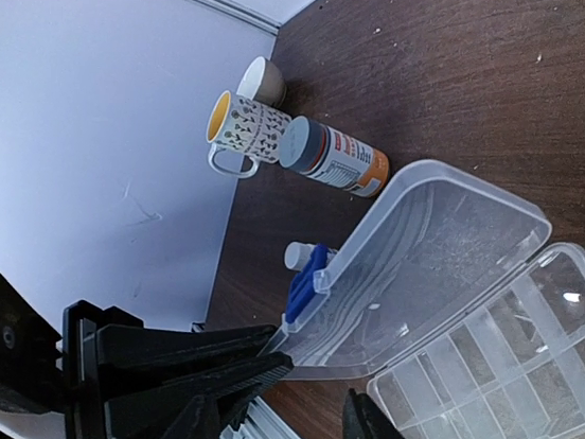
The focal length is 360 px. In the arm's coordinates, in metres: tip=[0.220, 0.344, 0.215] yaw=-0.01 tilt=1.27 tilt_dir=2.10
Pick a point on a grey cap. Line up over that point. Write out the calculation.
Grey cap: pixel (303, 137)
Spot straight below the gripper: (539, 377)
Gap right in the picture ≈ -0.093 m
Gap up in the picture ≈ 0.224 m
Picture right, in the arm's axes = (cos(yaw), sin(yaw)) = (cos(-0.01), sin(-0.01)) = (1.000, -0.010)
Picture up, in the arm's axes = (-sin(yaw), cos(yaw)) = (0.010, 1.000)
Move = gap right × picture right + gap up × picture up = -0.093 × (1.000, -0.010) + 0.224 × (0.010, 1.000) = (-0.091, 0.225) m
Target = tip + move = (0.220, 0.344) + (-0.091, 0.225) = (0.129, 0.569) m
Length of the move = √((-0.091)² + 0.225²) = 0.243 m
Lined up before the move (within 0.02 m)? 0.243 ≥ 0.02, so no
